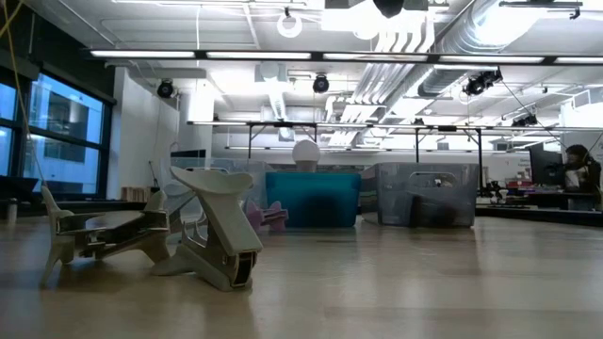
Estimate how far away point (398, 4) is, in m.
0.383
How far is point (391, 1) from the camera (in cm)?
37.5
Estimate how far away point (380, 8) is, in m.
0.408
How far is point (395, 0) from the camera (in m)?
0.375
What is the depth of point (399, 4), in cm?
38.4
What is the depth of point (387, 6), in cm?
38.1
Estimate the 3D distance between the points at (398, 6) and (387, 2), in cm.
1.7
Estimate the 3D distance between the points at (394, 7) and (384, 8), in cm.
1.2
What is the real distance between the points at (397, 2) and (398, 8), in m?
0.012
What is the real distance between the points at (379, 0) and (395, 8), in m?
0.031
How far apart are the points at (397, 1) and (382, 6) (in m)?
0.033
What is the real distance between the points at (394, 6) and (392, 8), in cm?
0.3
